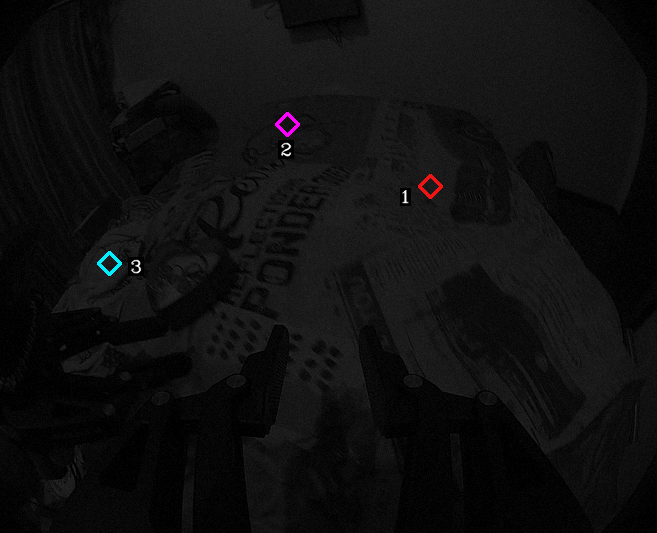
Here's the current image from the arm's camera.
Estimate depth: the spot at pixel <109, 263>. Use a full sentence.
The distance from the camera to the spot at pixel <109, 263> comes out to 44.3 cm.
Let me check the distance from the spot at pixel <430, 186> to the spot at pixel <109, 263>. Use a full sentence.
The vector from the spot at pixel <430, 186> to the spot at pixel <109, 263> has a length of 69.4 cm.
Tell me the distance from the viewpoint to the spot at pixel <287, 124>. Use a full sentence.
Looking through the camera, the spot at pixel <287, 124> is about 60.5 cm away.
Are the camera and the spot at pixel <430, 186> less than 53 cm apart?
Yes.
